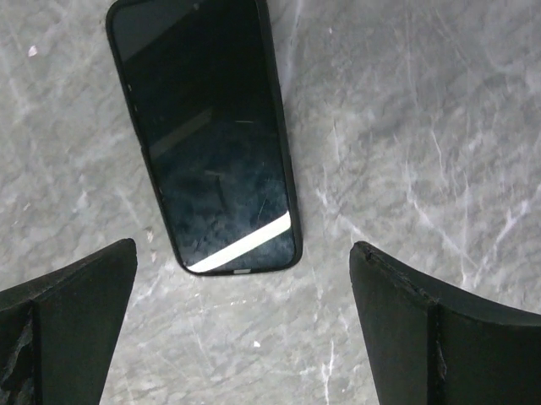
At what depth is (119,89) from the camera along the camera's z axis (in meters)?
0.187

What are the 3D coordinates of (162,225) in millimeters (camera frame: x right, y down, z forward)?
(-66, 14, 221)

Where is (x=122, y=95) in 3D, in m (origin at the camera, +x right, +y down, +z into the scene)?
(-0.078, -0.056, 0.189)

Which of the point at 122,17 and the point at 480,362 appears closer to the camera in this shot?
the point at 480,362

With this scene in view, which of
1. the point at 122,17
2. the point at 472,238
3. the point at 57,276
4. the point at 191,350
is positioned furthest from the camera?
the point at 191,350

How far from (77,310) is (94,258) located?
0.020 metres

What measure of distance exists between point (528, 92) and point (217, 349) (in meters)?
0.239

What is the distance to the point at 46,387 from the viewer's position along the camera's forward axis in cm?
8.4

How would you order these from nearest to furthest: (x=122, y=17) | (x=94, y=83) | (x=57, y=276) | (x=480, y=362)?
(x=480, y=362), (x=57, y=276), (x=122, y=17), (x=94, y=83)

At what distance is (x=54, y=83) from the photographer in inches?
7.41

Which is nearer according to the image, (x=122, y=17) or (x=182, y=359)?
(x=122, y=17)

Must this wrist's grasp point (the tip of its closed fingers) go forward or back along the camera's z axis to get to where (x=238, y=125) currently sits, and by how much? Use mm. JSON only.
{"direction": "forward", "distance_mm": 31}

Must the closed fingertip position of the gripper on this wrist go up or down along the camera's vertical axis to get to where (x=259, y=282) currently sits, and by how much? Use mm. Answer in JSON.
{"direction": "down", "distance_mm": 33}

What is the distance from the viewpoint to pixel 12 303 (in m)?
0.080

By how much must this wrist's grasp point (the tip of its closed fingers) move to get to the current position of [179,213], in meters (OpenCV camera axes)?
(-0.040, -0.012, 0.055)

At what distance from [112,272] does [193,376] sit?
0.609 feet

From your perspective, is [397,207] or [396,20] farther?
[397,207]

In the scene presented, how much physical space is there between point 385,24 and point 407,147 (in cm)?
6.0

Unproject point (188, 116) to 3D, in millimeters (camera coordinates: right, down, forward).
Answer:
(-41, -43, 180)

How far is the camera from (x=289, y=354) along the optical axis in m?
0.257

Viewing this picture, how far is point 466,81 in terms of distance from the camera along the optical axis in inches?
6.90

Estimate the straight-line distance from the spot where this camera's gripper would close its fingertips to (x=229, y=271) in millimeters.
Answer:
73

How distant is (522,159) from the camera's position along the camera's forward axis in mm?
189

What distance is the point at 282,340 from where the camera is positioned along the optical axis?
25.2cm

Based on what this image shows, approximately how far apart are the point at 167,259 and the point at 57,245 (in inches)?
2.91

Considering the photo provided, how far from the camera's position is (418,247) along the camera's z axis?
214 millimetres

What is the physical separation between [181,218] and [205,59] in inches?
3.40
